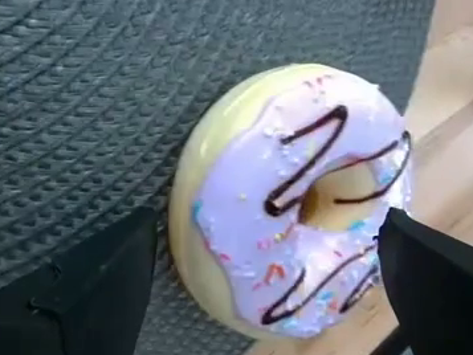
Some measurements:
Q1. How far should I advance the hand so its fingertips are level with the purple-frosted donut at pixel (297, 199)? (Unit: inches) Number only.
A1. 0.3

